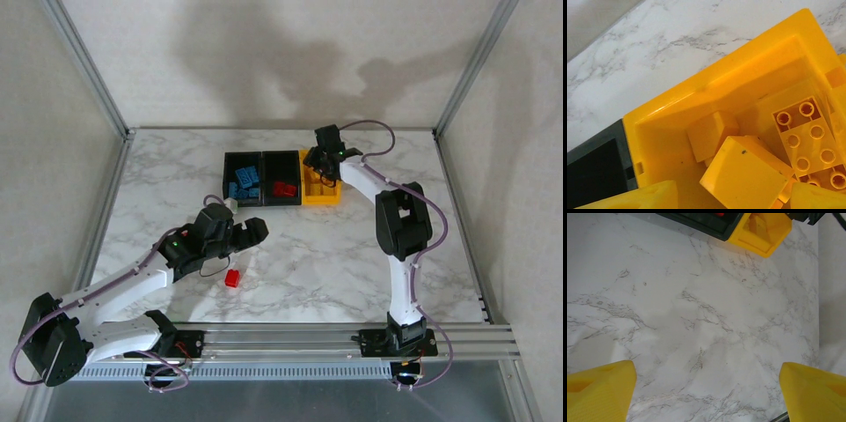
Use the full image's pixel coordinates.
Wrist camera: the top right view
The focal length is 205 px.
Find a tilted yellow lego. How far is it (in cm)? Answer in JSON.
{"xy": [746, 187], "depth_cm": 11.6}
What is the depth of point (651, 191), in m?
0.08
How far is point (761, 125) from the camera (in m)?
0.17
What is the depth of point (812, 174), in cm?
13.6
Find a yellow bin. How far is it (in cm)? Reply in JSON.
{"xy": [661, 138], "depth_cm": 13.3}
